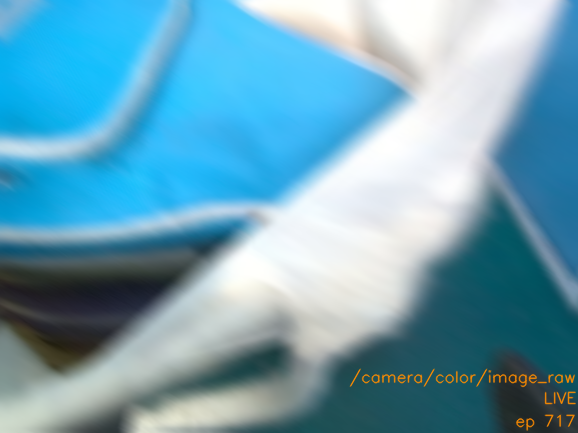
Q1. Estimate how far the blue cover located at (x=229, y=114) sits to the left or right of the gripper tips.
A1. Left by 37 mm

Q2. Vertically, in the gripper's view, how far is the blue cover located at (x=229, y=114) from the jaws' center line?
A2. Up by 27 mm

